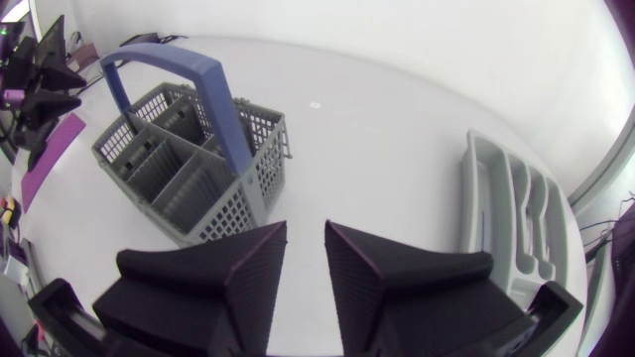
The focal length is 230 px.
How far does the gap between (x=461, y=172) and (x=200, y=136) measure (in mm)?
432

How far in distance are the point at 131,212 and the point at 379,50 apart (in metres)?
0.665

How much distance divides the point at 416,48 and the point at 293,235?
54.2 centimetres

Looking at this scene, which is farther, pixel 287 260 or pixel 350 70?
pixel 350 70

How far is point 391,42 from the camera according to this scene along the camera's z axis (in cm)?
50.3

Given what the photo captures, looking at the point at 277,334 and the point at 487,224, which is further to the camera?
the point at 487,224

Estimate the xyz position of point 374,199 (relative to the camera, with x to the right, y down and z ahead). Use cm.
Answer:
(9.0, 4.5, 29.8)

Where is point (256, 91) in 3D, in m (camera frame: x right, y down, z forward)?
(-0.110, -0.160, 0.451)

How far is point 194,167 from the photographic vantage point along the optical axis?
0.197 metres

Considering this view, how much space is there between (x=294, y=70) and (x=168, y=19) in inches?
29.39

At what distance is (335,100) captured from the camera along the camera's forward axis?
1.431 feet

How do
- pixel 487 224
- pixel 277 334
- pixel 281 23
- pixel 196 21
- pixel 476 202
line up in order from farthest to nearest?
pixel 196 21, pixel 281 23, pixel 487 224, pixel 476 202, pixel 277 334

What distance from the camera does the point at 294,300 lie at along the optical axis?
0.704 feet

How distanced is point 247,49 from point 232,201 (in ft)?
1.953

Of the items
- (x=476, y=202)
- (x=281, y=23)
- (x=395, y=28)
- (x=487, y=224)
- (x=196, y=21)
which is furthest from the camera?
(x=196, y=21)

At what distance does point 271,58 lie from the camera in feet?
1.835

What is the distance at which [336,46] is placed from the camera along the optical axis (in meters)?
0.578

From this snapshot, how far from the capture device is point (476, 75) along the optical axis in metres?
0.446

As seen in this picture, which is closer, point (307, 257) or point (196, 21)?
point (307, 257)

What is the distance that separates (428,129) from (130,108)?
50.6cm

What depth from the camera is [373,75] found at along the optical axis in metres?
0.515

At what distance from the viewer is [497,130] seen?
0.422 meters

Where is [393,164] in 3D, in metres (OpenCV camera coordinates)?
(0.134, -0.005, 0.339)
